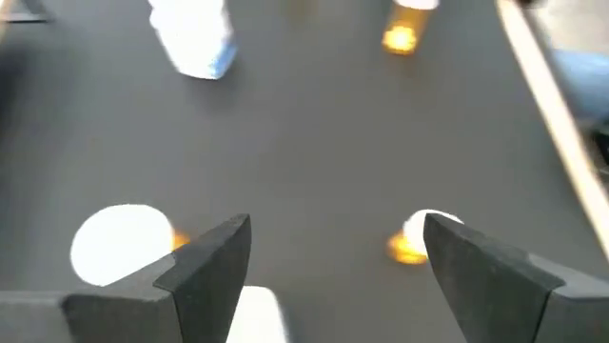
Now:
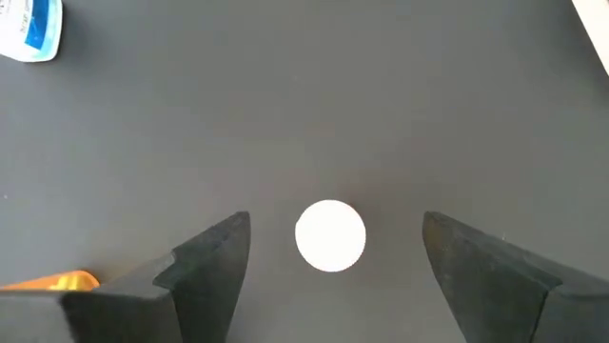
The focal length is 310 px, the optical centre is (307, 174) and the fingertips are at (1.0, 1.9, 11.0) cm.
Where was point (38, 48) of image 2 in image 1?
[216, 70]
